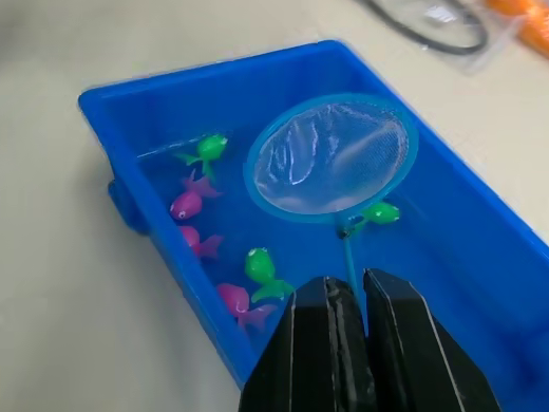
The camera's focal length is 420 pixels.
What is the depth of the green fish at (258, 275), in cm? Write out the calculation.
True size ≈ 2.9 cm
Edge pixels: (246, 257), (274, 297)
Apparent size = √((274 − 246)² + (297 − 257)²) = 49 px
Distance = focal length × true size ÷ apparent size = 420 × 2.9 ÷ 49 = 24.9 cm
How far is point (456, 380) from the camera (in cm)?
6.1
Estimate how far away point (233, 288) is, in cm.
24.2
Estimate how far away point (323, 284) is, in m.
0.082
